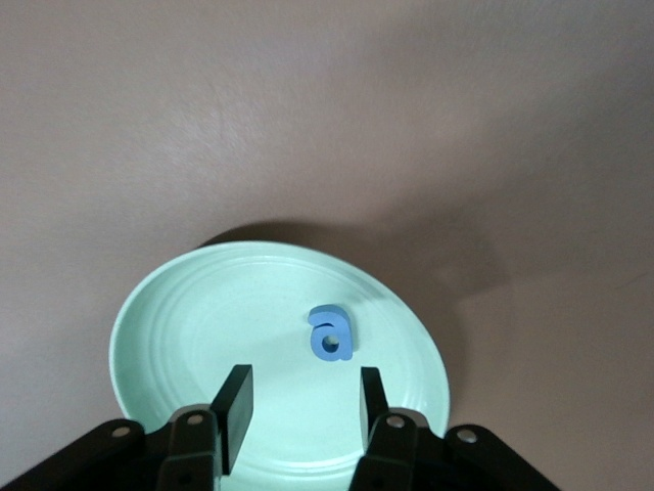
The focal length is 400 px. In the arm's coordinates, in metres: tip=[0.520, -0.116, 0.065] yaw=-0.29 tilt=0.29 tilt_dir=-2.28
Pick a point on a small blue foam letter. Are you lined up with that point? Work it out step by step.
Small blue foam letter: at (330, 321)
Going straight down, the gripper lands at: (324, 322)
Offset right in the image: about 0.003 m
Offset up in the image: about 0.001 m
Image right, in the arm's axes = (cos(yaw), sin(yaw)) = (cos(-0.29), sin(-0.29)) = (0.958, -0.286)
Image up, in the arm's axes = (-sin(yaw), cos(yaw)) = (0.286, 0.958)
Move = offset right * image right + offset up * image up = 0.003 * (0.958, -0.286) + 0.001 * (0.286, 0.958) = (0.003, 0.000) m
New position = tip + move = (0.520, -0.116) + (0.003, 0.000) = (0.523, -0.116) m
Distance to move = sqrt(0.003^2 + 0.000^2) = 0.003 m
Lined up (within 0.02 m)? 0.003 < 0.02, so yes
